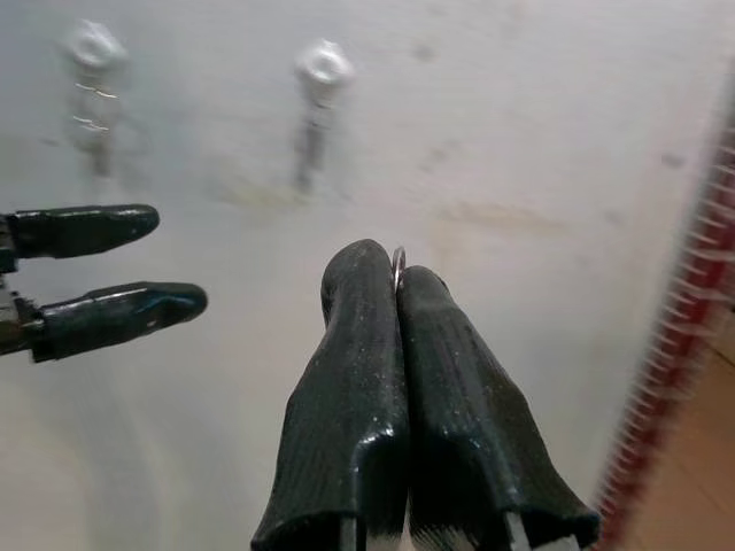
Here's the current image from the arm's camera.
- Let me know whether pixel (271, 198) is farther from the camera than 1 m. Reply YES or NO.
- NO.
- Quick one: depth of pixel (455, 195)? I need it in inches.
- Maybe 22.6 in.
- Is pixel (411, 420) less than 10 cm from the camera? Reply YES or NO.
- YES.
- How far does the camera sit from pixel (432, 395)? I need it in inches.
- The camera is 2.4 in from pixel (432, 395).
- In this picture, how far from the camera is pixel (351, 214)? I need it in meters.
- It's about 0.575 m away.
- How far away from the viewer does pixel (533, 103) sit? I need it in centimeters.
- Maybe 53.8 cm.
